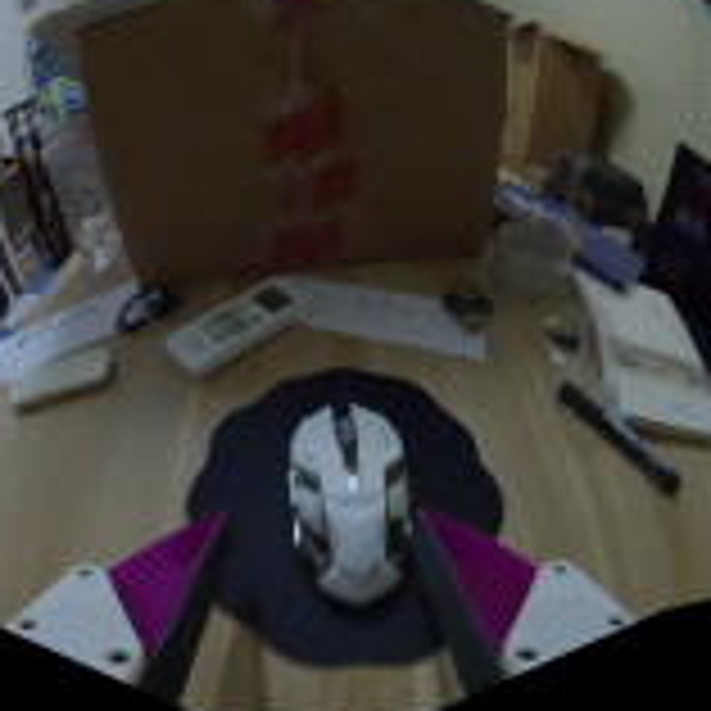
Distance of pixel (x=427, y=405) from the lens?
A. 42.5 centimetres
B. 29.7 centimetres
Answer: B. 29.7 centimetres
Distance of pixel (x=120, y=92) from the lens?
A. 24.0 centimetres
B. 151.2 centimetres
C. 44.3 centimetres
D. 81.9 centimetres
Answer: A. 24.0 centimetres
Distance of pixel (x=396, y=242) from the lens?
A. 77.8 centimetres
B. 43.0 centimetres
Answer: B. 43.0 centimetres
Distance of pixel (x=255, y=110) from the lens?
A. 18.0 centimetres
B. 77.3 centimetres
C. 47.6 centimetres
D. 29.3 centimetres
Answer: D. 29.3 centimetres
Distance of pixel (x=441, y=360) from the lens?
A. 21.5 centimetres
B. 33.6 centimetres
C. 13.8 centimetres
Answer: B. 33.6 centimetres
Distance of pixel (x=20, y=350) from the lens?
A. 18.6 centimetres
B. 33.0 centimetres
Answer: B. 33.0 centimetres
